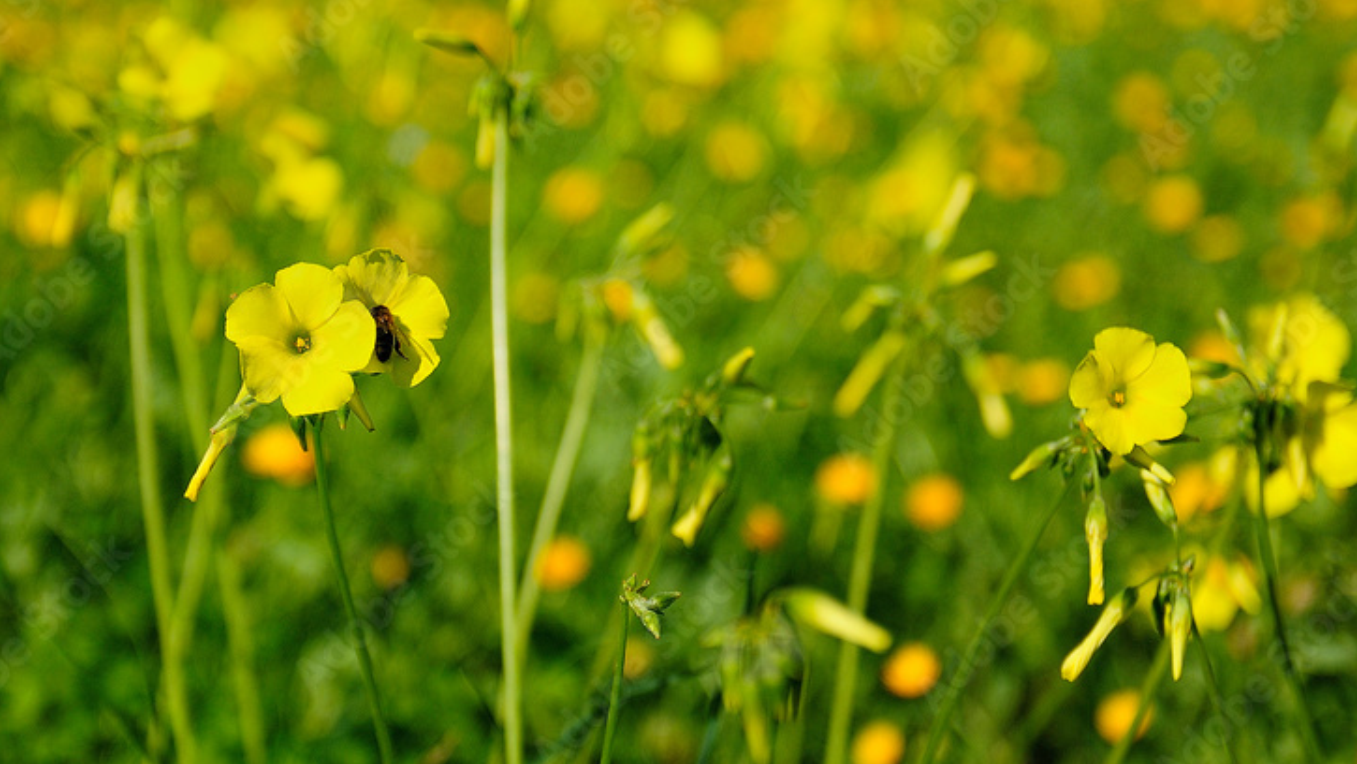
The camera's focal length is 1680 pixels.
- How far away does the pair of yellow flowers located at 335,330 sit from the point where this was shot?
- about 38.7 cm
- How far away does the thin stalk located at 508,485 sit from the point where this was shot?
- about 44.9 cm
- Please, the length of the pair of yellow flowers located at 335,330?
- about 5.0 cm
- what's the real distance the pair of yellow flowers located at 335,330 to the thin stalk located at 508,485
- about 8.4 cm
